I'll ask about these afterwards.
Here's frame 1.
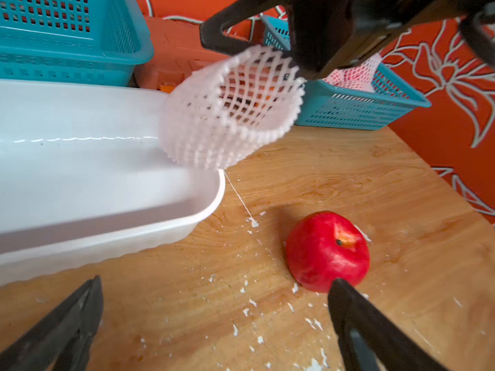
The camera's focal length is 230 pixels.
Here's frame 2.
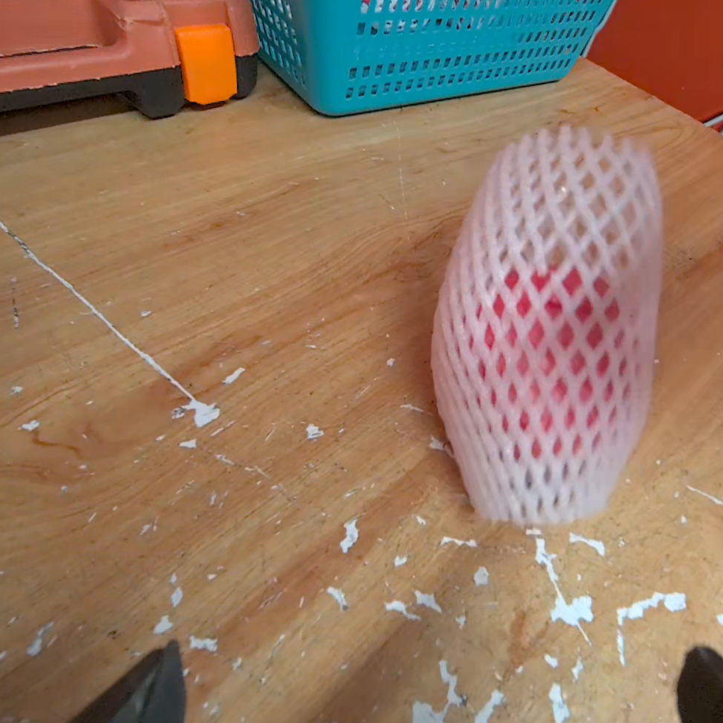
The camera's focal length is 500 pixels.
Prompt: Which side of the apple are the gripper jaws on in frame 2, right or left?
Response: left

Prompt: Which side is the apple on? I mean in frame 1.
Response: right

